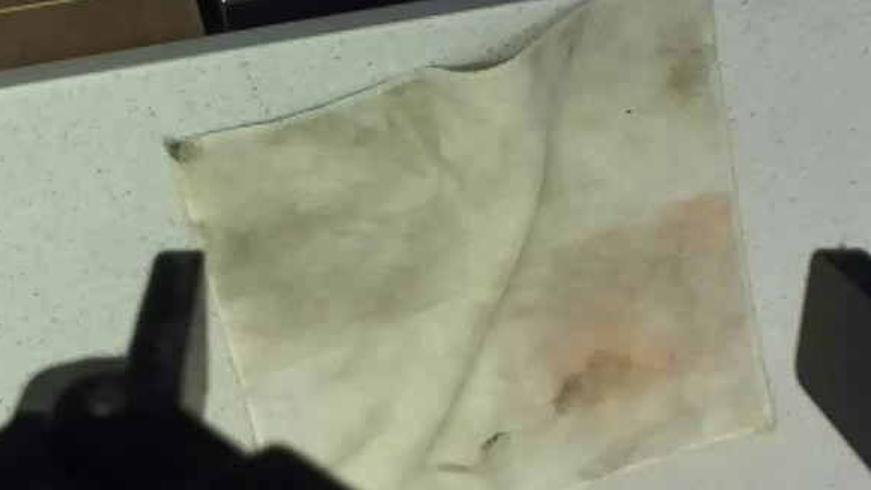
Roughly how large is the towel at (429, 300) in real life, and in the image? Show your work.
True span ≈ 27.6 cm
Opposite edges: (236, 367), (735, 195)
Apparent span = √((735 - 236)² + (367 - 195)²) = 528 px
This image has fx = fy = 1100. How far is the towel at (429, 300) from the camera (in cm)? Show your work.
Distance = focal length × true span / apparent span = 1100 × 27.6 / 528 = 57.5 cm
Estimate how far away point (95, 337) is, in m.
0.566
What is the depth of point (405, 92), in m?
0.528
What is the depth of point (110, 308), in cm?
56.0
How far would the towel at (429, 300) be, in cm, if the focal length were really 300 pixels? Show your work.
Distance = focal length × true span / apparent span = 300 × 27.6 / 528 = 15.7 cm
